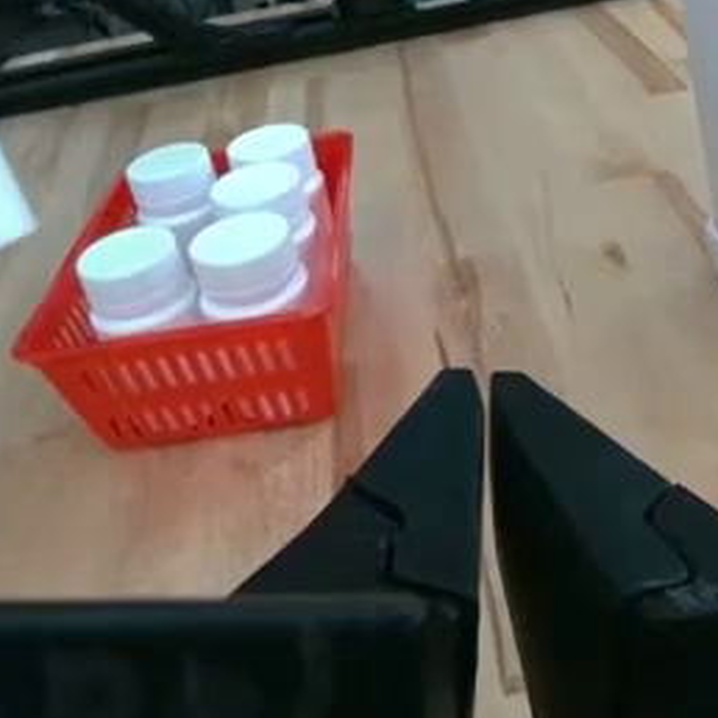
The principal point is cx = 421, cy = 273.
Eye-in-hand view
Output the position of the bottle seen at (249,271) relative to the camera: x, y, z in centimetres, axes x forward, y right, z up.
[30.2, -5.6, -0.2]

